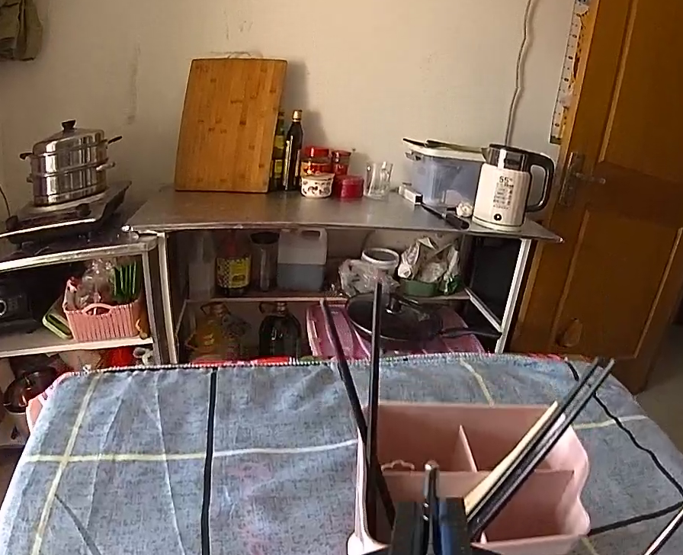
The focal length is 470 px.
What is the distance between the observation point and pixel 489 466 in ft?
1.00

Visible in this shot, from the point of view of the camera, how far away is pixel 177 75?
136.8cm

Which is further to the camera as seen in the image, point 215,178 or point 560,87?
point 560,87

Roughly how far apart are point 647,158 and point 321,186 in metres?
1.09

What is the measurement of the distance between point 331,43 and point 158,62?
1.816ft

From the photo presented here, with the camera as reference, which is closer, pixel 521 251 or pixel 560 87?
pixel 521 251

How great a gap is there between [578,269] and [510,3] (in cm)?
101.4

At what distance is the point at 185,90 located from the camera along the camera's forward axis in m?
1.39

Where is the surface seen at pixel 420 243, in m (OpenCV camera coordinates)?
(0.250, -0.112, 1.507)

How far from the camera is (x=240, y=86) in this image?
4.520 feet

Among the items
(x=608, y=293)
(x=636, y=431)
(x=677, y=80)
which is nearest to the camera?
(x=636, y=431)

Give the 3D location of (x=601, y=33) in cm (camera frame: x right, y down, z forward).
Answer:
(72.8, -81.5, 115.4)

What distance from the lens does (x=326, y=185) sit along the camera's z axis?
1.43 meters

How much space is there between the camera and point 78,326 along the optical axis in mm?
1114

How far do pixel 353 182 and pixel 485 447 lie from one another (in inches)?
49.48

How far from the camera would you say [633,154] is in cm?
132.5

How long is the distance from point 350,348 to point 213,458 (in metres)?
0.97

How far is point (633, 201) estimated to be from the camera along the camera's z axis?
4.571 ft

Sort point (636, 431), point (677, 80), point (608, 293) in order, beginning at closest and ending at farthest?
point (636, 431), point (677, 80), point (608, 293)

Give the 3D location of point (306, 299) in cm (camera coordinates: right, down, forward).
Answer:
(-11.6, 6.9, 154.8)

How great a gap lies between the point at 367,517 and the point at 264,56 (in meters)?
1.47

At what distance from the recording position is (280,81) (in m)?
1.39

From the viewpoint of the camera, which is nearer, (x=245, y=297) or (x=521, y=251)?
(x=521, y=251)
